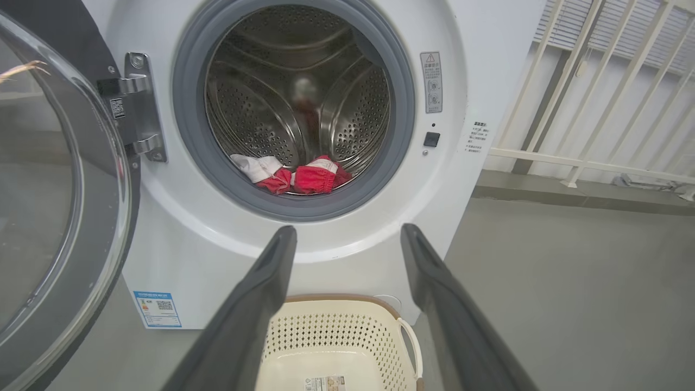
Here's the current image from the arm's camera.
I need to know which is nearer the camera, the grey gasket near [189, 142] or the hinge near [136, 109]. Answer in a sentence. Pretty sure it's the hinge.
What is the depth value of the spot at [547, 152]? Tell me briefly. Depth: 163.2 cm.
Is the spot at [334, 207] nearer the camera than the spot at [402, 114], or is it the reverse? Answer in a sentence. It's the spot at [402, 114].
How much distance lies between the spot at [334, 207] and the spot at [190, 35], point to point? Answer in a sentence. It comes to 30.9 cm.
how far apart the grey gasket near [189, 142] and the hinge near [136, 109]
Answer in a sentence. They're about 7.2 cm apart.
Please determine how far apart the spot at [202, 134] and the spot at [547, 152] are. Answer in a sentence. They're about 194.7 cm apart.
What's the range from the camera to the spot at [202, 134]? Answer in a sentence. It's 37.7 cm away.
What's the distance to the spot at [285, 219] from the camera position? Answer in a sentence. It's roughly 46.4 cm from the lens.
